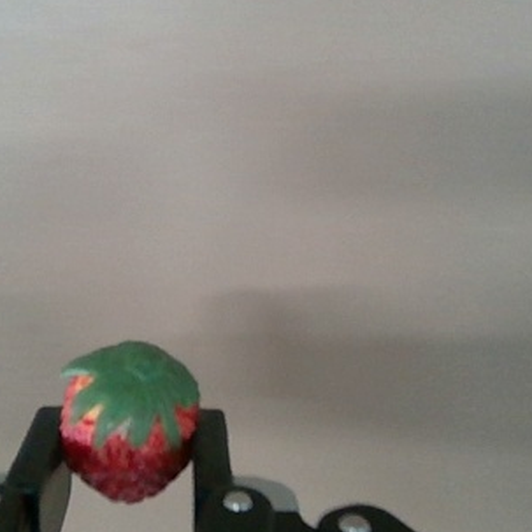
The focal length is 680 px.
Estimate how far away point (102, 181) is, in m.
0.211
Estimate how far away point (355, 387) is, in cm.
21.1
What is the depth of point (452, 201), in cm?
19.3
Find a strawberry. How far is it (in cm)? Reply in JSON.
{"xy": [132, 401], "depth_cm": 13.7}
